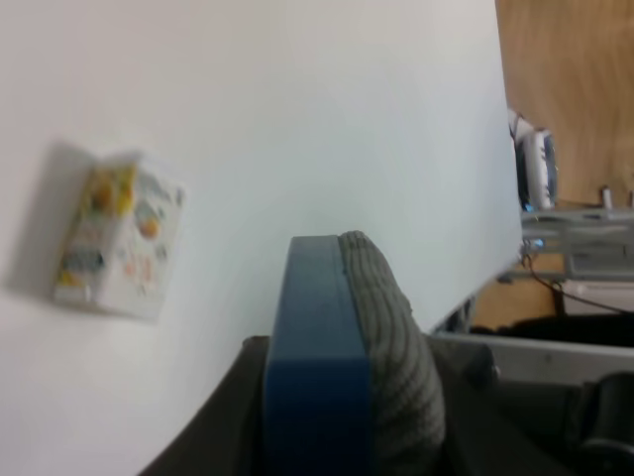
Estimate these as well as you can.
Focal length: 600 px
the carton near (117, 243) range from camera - 296 millimeters
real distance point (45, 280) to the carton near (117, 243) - 46 millimeters
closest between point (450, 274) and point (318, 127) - point (318, 127)
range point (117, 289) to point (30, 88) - 109 millimeters
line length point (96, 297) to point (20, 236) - 51 millimeters
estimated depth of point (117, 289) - 295 millimeters
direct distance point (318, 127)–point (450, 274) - 268 millimeters
